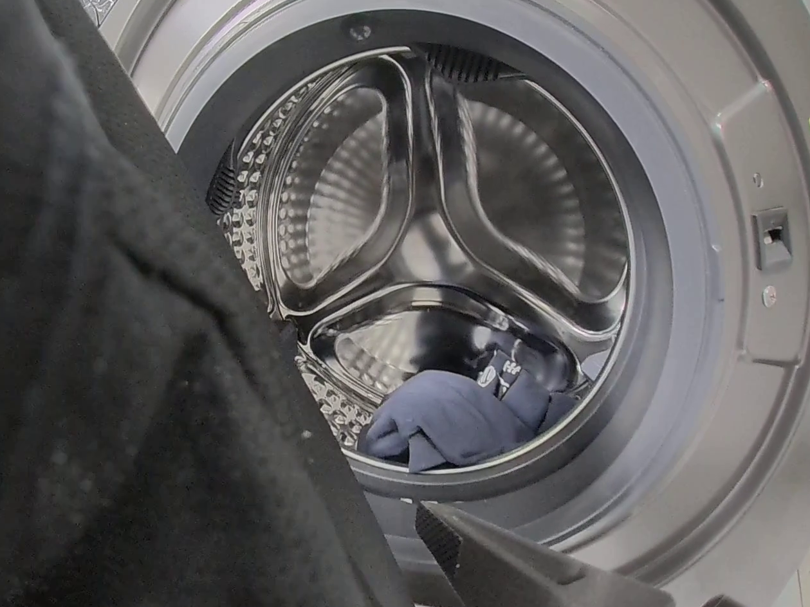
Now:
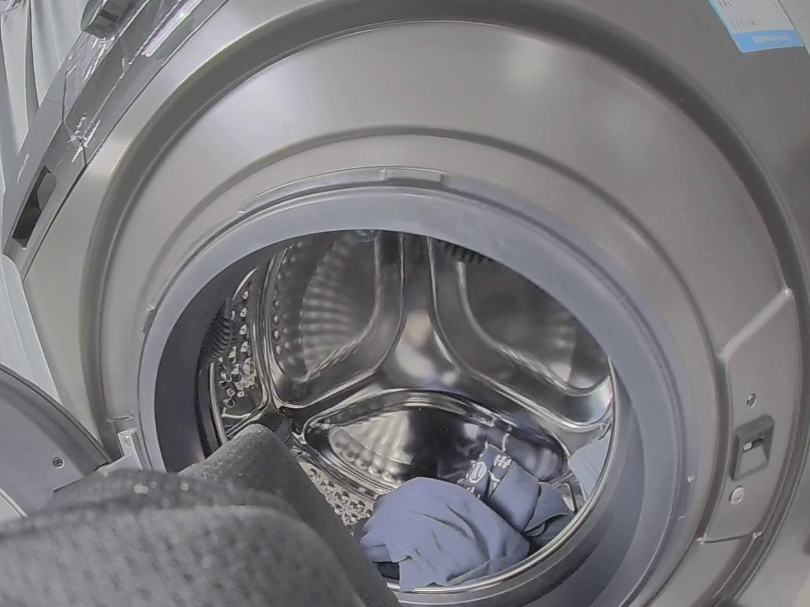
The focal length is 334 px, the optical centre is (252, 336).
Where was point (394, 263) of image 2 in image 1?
[402, 161]
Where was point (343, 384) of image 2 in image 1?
[350, 284]
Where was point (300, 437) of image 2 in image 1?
[306, 346]
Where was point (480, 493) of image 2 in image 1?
[489, 392]
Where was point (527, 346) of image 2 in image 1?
[539, 250]
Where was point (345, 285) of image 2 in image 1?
[355, 189]
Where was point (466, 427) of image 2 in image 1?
[476, 335]
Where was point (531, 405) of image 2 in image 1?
[542, 307]
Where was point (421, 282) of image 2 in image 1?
[430, 175]
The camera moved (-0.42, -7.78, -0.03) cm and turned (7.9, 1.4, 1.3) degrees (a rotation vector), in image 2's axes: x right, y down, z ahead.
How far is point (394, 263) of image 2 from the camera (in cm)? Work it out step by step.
Match in image 1: (402, 161)
Lens distortion: too large to triangulate
Depth by eye ~ 37.5 cm
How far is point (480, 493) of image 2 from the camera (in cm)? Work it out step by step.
Match in image 1: (489, 392)
Lens distortion: too large to triangulate
Depth by eye ~ 32.1 cm
